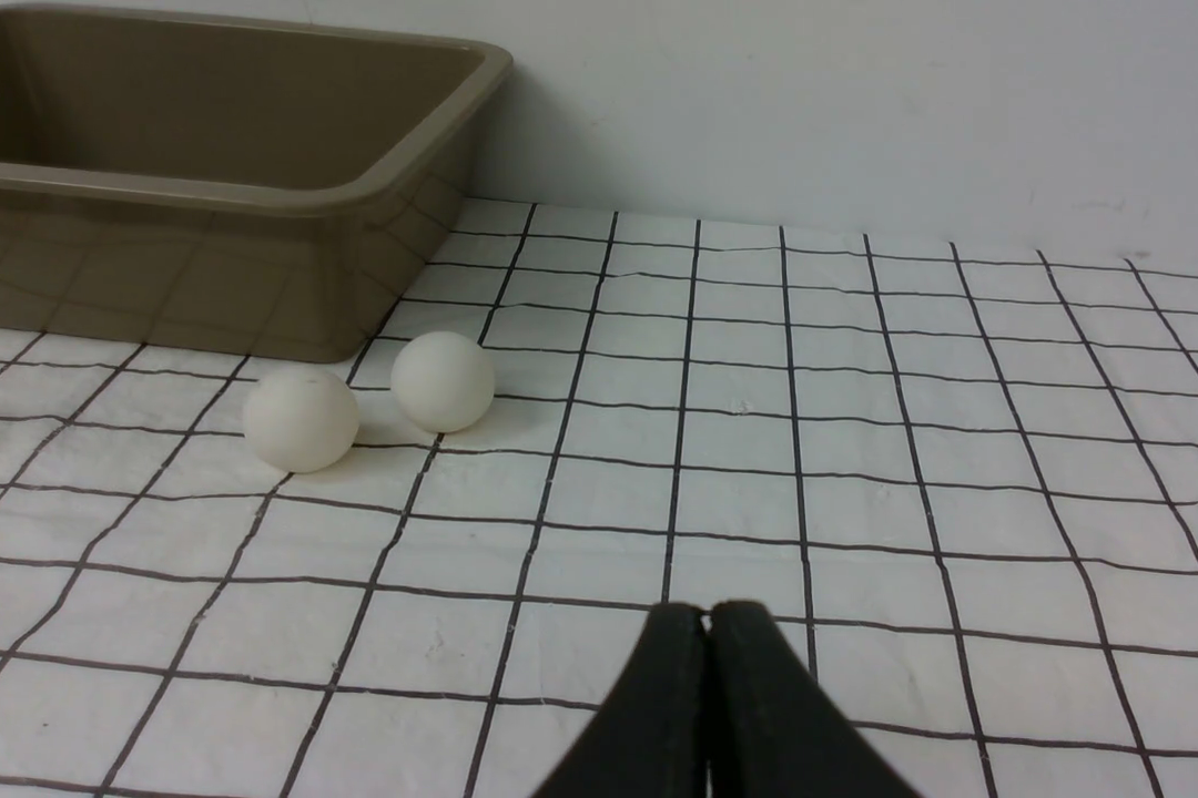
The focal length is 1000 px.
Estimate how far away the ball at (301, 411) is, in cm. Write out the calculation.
Physical size ~ 3.9 cm
Edges: (301, 366), (301, 472)
Size in pixels = 472 - 366 = 106 px
Distance = focal length * physical size / size in pixels = 1000 * 3.9 / 106 = 36.8 cm
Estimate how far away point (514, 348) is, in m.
0.460
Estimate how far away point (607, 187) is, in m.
0.589
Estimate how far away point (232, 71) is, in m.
0.559
